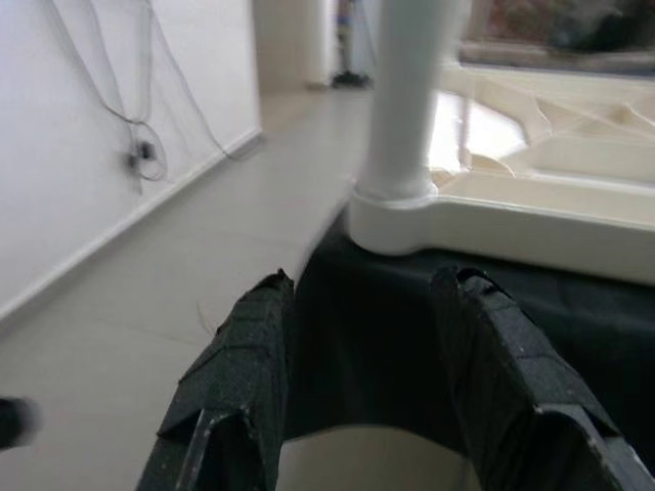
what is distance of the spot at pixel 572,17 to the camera Approximately 100.6 cm.
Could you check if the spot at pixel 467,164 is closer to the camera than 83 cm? Yes.
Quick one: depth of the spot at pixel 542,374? Approximately 6.3 cm.
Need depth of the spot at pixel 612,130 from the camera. Approximately 41.7 cm.
